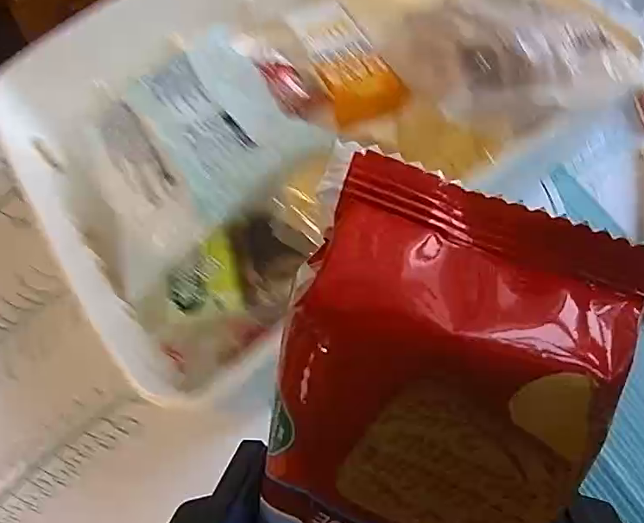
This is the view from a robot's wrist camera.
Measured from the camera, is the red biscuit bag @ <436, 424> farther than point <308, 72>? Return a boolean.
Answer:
false
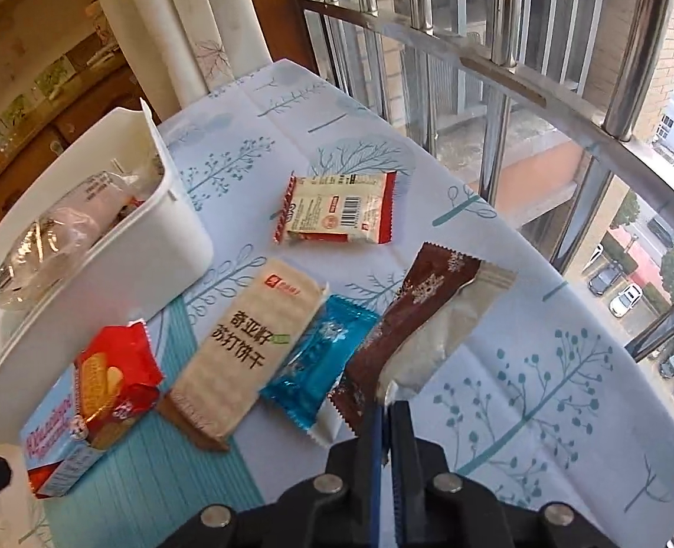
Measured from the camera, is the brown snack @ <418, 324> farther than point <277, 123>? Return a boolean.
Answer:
false
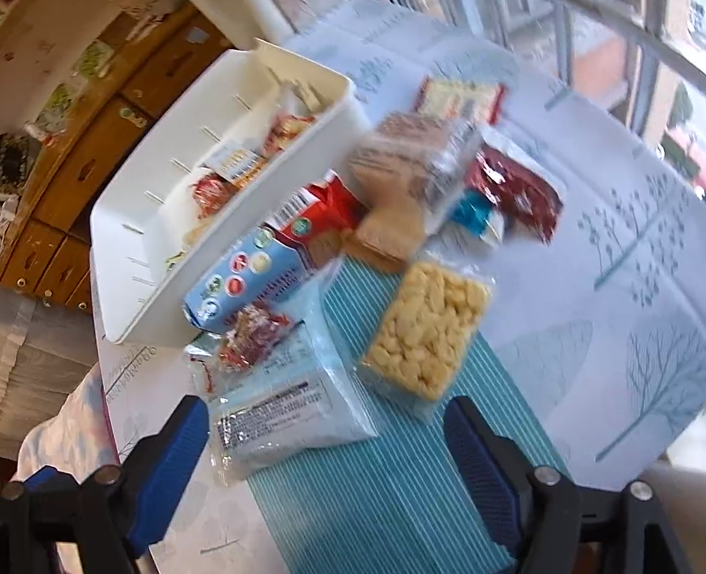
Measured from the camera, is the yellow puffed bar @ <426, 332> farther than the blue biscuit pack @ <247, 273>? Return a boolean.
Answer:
false
